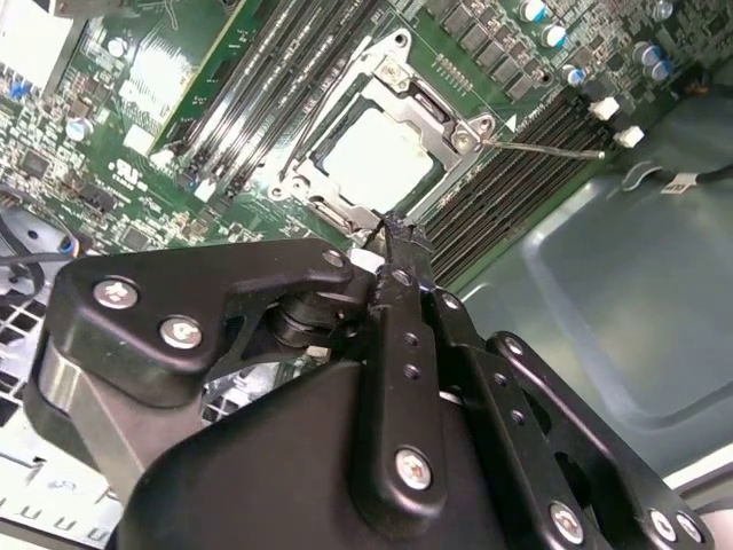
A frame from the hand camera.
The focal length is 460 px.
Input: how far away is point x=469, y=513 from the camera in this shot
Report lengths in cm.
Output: 6.8 centimetres
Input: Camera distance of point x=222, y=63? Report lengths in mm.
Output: 184 millimetres
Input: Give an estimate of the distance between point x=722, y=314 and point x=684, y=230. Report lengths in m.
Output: 0.043 metres
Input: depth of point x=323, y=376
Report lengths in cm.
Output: 8.1 centimetres
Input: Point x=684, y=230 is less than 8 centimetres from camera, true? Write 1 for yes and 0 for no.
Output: 0
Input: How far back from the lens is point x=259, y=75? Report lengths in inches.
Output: 8.0 inches
